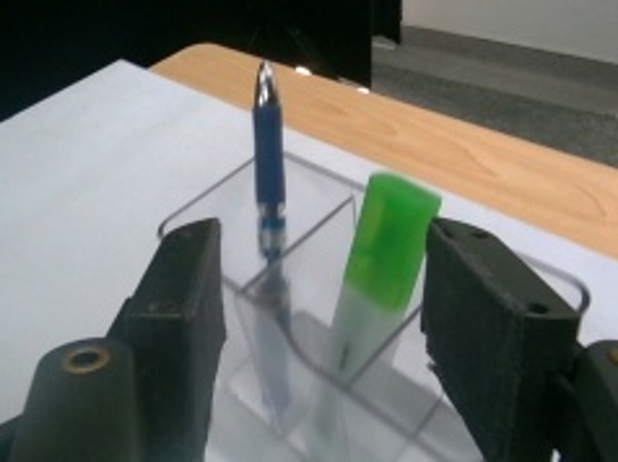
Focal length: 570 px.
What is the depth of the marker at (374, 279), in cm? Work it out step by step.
Physical span ≈ 2.3 cm
Endpoints: (345, 270), (413, 291)
Apparent span = √((413 - 345)² + (291 - 270)²) = 71 px
Distance from the camera = focal length · physical span / apparent span = 570 · 2.3 / 71 = 18.5 cm
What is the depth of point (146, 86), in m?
0.51
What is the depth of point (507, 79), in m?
1.63
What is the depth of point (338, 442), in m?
0.19
